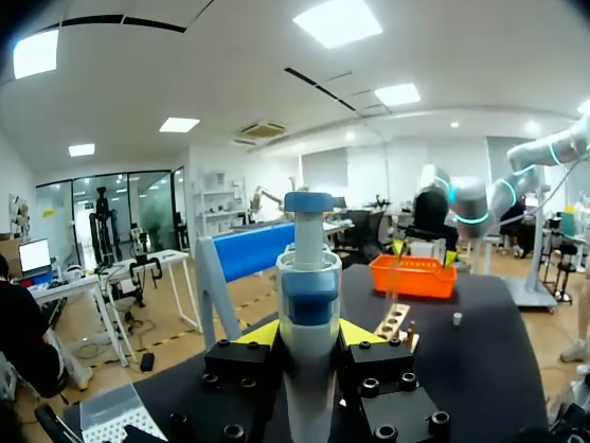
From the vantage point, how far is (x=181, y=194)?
218.85 inches

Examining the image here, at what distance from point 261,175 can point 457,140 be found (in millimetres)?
5037

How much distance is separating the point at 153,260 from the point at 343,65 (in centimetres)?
268.7

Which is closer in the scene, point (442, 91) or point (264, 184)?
point (442, 91)

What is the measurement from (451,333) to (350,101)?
3.529 m

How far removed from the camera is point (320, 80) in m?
2.449

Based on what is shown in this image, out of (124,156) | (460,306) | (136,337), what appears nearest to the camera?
(460,306)

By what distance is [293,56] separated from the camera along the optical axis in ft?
6.258

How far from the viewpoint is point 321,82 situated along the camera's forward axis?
250.9cm

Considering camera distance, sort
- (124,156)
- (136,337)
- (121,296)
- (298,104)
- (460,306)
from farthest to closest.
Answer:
(124,156), (298,104), (121,296), (136,337), (460,306)

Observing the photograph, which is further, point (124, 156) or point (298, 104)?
point (124, 156)

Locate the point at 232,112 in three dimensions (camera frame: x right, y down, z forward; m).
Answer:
(-1.029, -1.779, 3.276)

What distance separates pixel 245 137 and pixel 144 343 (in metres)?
4.357

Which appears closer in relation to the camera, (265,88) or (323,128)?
(265,88)

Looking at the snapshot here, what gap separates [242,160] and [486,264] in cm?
541.4

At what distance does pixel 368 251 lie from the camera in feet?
6.367

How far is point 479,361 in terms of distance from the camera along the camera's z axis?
258 mm

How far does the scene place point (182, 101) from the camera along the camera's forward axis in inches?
99.06

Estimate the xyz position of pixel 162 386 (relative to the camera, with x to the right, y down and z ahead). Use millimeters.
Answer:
(-263, 307, 288)

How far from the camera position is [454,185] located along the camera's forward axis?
478 millimetres

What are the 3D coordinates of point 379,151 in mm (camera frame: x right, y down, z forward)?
(2110, -1813, 5222)

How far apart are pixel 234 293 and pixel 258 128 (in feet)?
9.950

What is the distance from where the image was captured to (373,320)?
1.694ft
